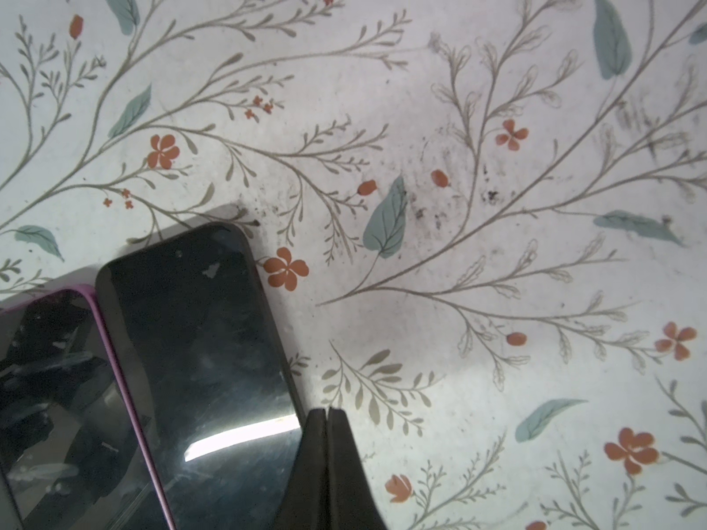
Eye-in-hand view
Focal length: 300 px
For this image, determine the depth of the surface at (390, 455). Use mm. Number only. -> 136
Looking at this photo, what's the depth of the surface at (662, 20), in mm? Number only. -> 126
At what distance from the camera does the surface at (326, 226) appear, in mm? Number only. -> 130
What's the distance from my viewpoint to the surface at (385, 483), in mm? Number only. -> 137
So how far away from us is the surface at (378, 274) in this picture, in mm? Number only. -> 131
